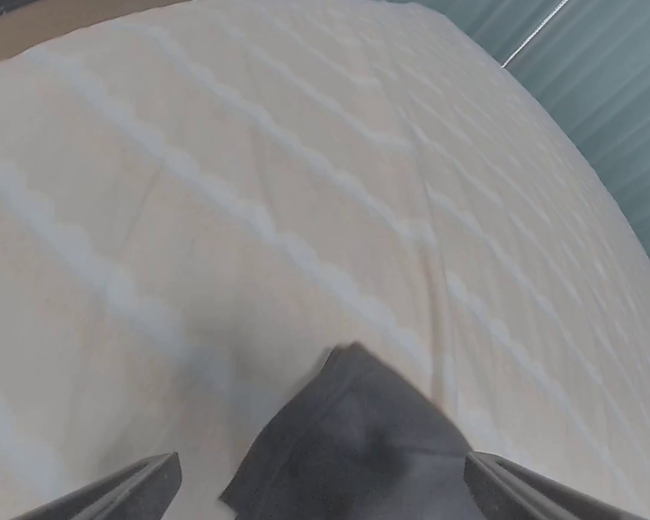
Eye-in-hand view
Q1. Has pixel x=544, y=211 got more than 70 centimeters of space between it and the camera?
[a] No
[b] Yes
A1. [a]

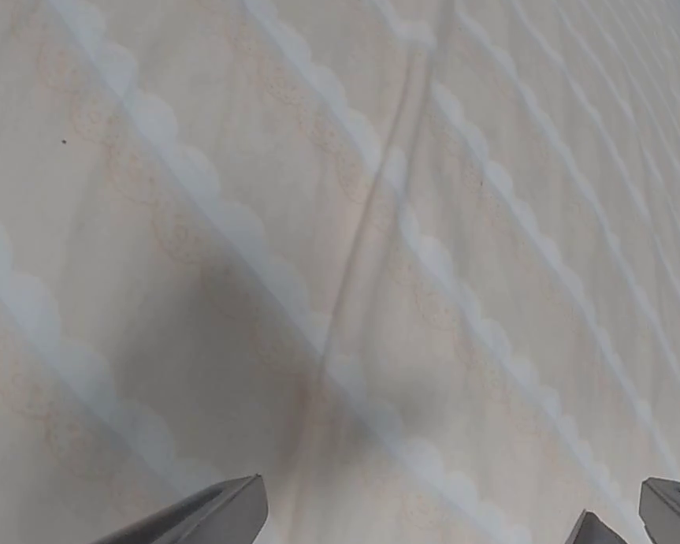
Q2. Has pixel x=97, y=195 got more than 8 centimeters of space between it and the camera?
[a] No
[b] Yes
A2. [b]

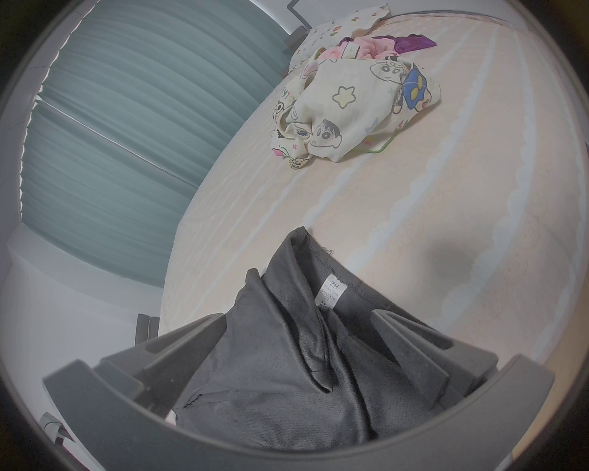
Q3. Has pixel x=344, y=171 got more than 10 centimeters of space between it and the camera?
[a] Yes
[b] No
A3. [a]

